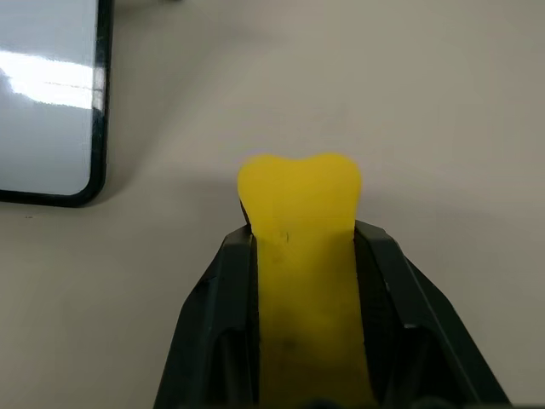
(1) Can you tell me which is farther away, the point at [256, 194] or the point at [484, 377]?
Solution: the point at [256, 194]
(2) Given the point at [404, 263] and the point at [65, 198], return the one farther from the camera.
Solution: the point at [65, 198]
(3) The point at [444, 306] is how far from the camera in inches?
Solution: 2.6 inches
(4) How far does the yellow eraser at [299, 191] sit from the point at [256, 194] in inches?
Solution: 0.5 inches
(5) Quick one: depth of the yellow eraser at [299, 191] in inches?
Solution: 3.7 inches
